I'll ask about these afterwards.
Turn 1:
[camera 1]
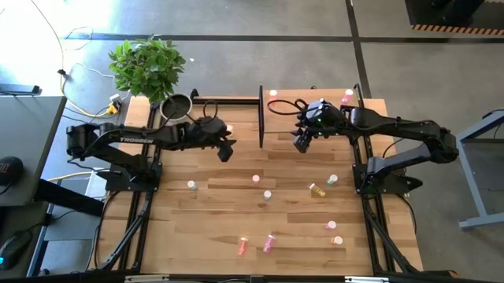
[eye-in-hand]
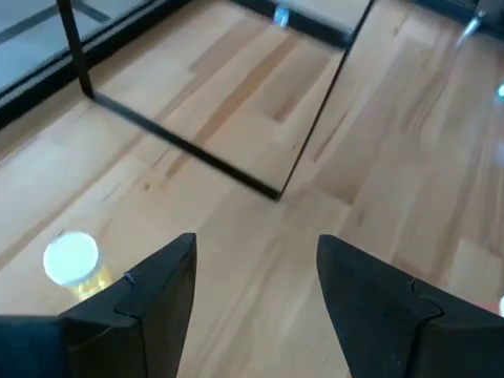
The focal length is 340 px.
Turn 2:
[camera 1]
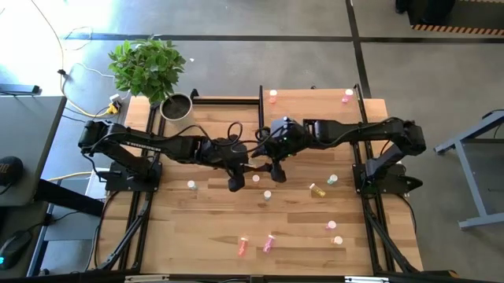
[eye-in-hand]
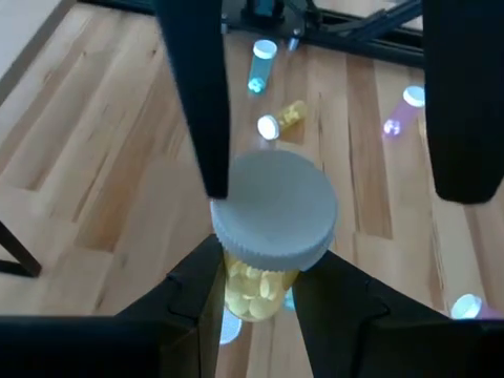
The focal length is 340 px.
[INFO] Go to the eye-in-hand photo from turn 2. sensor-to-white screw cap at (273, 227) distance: 0.071 meters
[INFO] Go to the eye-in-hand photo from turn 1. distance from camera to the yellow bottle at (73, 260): 0.163 meters
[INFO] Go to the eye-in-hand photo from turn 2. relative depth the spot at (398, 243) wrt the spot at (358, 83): -0.133 meters
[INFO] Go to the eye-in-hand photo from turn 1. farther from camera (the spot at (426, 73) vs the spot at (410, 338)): The spot at (426, 73)
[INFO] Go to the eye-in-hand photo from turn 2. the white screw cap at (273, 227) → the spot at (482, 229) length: 0.398 meters
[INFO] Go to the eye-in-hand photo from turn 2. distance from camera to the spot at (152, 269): 0.297 meters
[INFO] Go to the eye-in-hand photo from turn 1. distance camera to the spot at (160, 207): 0.258 meters
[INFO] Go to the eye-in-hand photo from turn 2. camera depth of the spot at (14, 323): 0.033 meters
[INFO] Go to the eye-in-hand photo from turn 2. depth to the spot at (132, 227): 0.314 meters
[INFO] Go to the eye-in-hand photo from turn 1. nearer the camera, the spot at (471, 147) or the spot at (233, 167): The spot at (233, 167)
